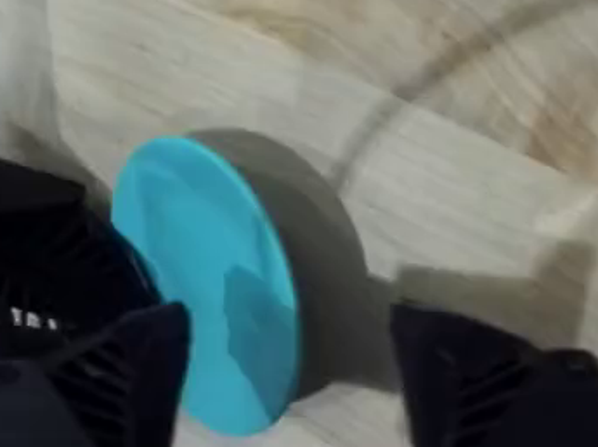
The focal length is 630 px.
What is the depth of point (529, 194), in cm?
19.5
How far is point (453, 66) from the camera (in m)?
0.194
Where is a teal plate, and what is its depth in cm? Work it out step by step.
Location: (193, 220)
Edge pixels: (160, 139), (272, 421)
Size in pixels = sqrt((272 - 160)^2 + (421 - 139)^2) = 303 px
True size: about 10.9 cm
Depth = focal length * true size / size in pixels = 630 * 10.9 / 303 = 22.7 cm
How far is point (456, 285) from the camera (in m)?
0.214
